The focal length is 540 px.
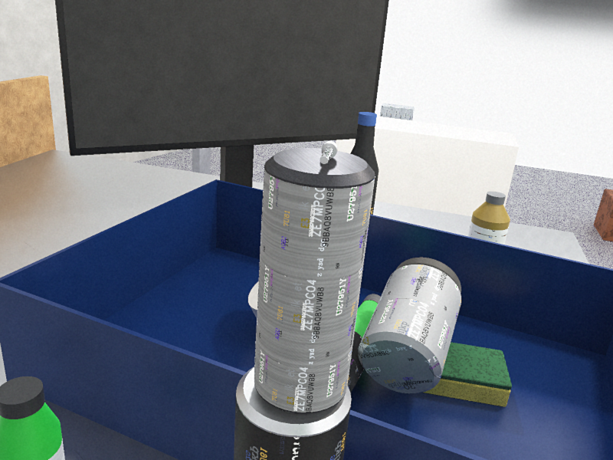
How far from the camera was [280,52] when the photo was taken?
3.082 ft

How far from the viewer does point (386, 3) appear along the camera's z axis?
3.297ft

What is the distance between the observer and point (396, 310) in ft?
1.818

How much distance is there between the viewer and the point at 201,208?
838 millimetres

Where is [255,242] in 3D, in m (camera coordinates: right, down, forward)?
(-0.082, 0.020, 0.871)

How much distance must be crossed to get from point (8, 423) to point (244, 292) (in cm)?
42.1

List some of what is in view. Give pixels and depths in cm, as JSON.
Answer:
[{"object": "monitor", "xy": [217, 73], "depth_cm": 89.9}, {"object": "jar", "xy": [412, 326], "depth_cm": 53.4}, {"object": "bolt", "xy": [328, 152], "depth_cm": 25.2}, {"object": "sponge", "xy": [474, 376], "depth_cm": 59.3}]

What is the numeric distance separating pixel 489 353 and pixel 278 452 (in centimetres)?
41.6

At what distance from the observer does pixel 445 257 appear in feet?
2.452

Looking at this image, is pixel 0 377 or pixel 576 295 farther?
pixel 576 295

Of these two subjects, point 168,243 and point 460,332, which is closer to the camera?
point 460,332

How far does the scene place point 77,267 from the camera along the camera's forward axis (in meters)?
0.623

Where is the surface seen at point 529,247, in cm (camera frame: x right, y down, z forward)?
(42.0, 3.2, 102.0)

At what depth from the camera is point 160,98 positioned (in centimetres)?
86.9

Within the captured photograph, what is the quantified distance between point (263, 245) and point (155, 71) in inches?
26.48

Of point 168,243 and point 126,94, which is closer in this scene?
point 168,243

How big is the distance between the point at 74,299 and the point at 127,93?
36.0cm

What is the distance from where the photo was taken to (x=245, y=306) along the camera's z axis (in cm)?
74.5
